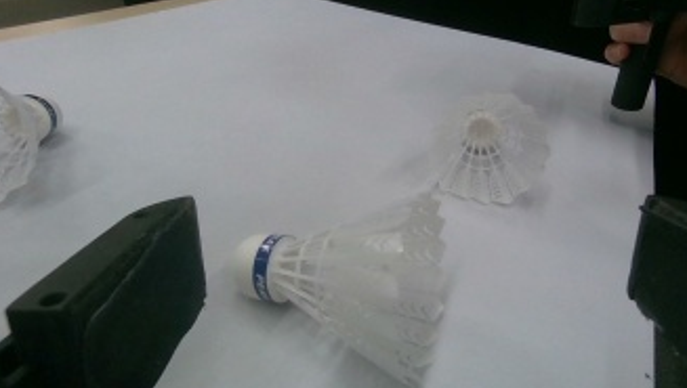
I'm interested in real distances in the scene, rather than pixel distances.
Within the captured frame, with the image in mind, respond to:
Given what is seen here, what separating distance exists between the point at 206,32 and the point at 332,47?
0.415 feet

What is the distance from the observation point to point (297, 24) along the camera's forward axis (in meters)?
0.506

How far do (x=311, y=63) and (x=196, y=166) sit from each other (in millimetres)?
186

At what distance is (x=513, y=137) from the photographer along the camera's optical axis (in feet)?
0.875

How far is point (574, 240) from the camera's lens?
9.15 inches

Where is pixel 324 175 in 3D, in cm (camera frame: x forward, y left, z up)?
(26.6, 1.0, 1.1)

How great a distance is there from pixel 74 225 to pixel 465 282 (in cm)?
18.0

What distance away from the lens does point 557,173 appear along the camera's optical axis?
0.286 m

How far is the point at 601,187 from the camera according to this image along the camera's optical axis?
10.84 inches

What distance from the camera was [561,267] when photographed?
0.706 feet

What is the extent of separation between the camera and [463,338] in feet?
0.584

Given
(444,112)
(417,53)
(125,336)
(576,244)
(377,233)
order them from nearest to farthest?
(125,336) < (377,233) < (576,244) < (444,112) < (417,53)

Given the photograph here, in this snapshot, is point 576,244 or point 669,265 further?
point 576,244

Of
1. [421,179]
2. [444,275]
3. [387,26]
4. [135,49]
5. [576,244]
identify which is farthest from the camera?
[387,26]

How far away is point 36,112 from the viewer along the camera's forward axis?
0.835 feet

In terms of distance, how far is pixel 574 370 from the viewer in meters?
0.169

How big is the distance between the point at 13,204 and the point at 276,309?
5.60 inches

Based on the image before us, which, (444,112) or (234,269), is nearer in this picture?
(234,269)

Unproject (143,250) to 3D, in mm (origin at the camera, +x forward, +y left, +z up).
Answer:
(73, 31, -9)

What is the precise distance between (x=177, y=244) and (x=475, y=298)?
14.7cm

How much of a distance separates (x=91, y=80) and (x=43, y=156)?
0.107 metres

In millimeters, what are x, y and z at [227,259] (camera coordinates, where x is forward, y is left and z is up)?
(205, 51, -29)
